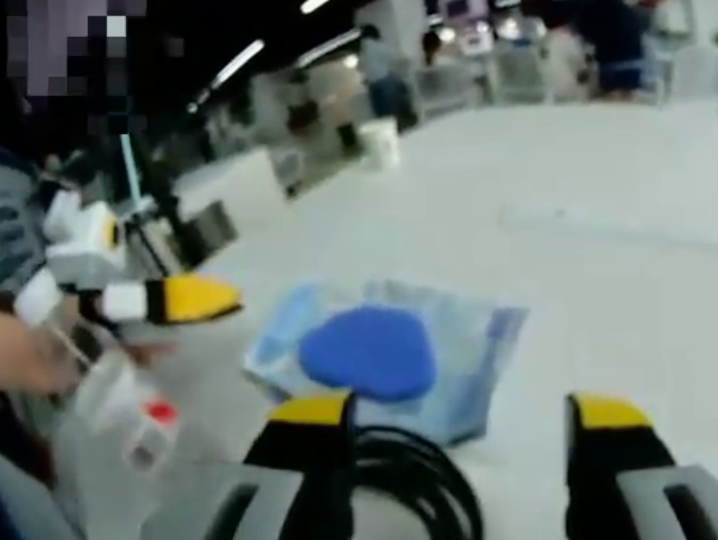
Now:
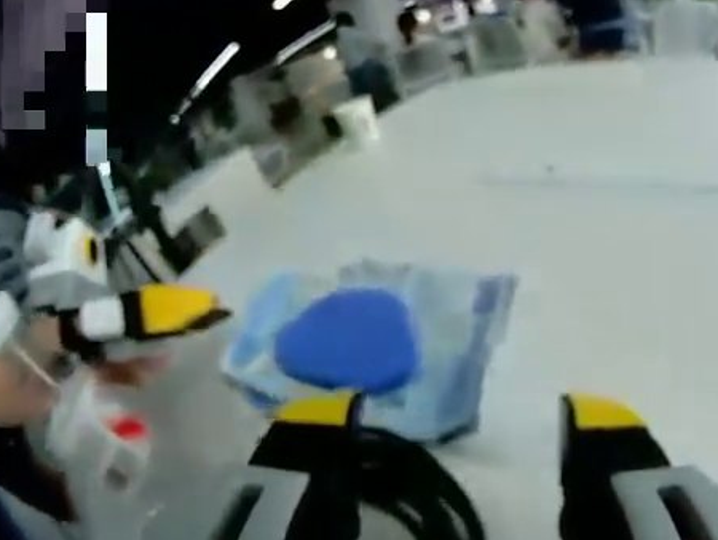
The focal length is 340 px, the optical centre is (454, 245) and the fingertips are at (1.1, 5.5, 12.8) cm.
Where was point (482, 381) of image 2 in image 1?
[492, 395]
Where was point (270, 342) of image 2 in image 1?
[294, 346]
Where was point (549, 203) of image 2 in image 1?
[558, 244]
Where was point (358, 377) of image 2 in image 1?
[375, 386]
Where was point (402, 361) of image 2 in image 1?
[420, 376]
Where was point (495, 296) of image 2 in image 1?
[506, 323]
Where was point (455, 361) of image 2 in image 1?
[467, 376]
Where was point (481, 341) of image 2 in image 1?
[492, 360]
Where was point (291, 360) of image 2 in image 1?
[314, 364]
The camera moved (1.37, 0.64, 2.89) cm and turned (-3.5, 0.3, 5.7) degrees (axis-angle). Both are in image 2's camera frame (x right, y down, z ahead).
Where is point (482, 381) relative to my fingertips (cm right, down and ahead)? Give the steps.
Match in image 1: (492, 395)
Lens distortion: too large to triangulate
Depth by eye ≈ 13.3 cm
Right of the camera ≈ 1.2 cm
Down from the camera ≈ 5.7 cm
Offset = (right, down, depth) − fingertips = (1.2, 5.7, 13.3) − (1.1, 5.5, 12.8) = (0.1, 0.2, 0.5) cm
Between the fingers? maybe
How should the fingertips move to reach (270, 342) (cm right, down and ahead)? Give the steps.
Match in image 1: (294, 346)
Lens distortion: too large to triangulate
Depth by eye ≈ 22.0 cm
Right of the camera ≈ -13.8 cm
Down from the camera ≈ 7.3 cm
Offset = (right, down, depth) − fingertips = (-13.8, 7.3, 22.0) − (1.1, 5.5, 12.8) = (-14.9, 1.8, 9.2) cm
Between the fingers? no
